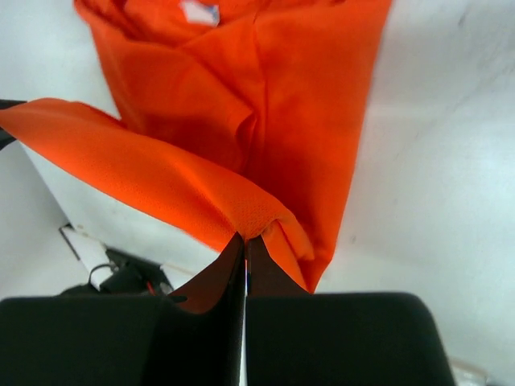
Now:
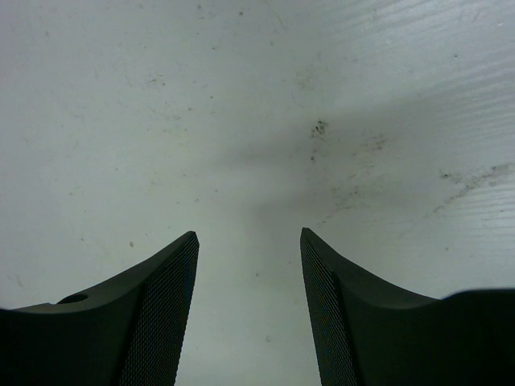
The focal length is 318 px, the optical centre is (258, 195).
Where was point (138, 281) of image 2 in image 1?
on the gripper
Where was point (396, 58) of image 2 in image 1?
out of view
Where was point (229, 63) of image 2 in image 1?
out of view
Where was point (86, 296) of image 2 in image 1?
on the gripper
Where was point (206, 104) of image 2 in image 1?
out of view
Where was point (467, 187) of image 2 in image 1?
out of view
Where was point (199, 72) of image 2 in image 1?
out of view
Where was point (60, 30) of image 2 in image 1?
out of view
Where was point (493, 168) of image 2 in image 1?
out of view
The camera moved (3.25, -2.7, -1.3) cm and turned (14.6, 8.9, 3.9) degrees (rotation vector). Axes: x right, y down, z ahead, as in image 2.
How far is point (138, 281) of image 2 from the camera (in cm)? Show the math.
In image 1: it moves with the camera, so can't triangulate
Depth by eye: about 8.7 cm
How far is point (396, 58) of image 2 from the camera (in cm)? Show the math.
In image 1: out of view, so can't triangulate
Depth by eye: about 14.8 cm
